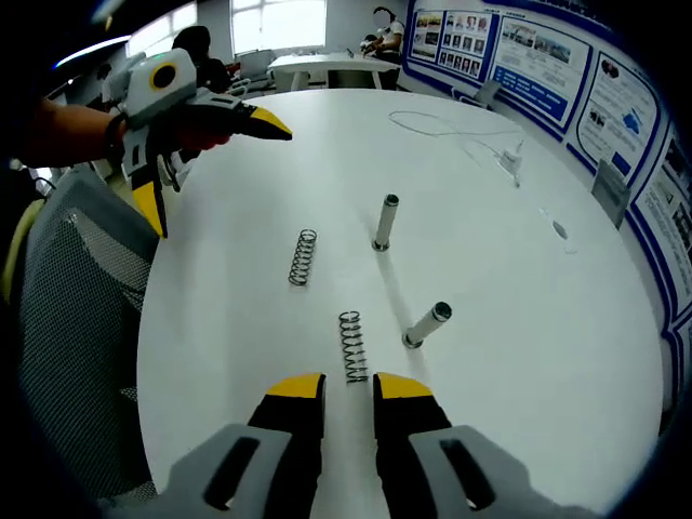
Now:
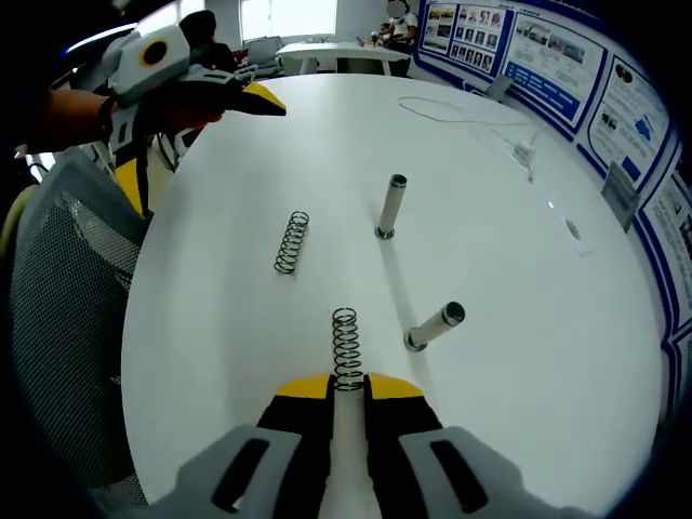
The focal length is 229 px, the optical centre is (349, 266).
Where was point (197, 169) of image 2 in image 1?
[205, 189]
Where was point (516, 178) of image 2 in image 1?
[503, 186]
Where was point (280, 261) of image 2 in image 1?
[293, 274]
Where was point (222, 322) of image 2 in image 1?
[239, 330]
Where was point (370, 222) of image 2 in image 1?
[367, 235]
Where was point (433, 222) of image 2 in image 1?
[424, 233]
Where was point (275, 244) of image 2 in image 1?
[286, 260]
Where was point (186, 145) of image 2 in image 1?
[183, 161]
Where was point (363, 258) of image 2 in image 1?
[363, 269]
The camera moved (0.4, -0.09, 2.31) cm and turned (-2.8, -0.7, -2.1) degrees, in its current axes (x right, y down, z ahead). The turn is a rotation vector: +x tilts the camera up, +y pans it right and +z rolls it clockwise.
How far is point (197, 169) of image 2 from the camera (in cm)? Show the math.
Match in image 1: (205, 189)
Lens distortion: too large to triangulate
Estimated depth ≈ 23.1 cm
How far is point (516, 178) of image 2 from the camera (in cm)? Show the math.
Match in image 1: (503, 186)
Lens distortion: too large to triangulate
Estimated depth ≈ 27.1 cm
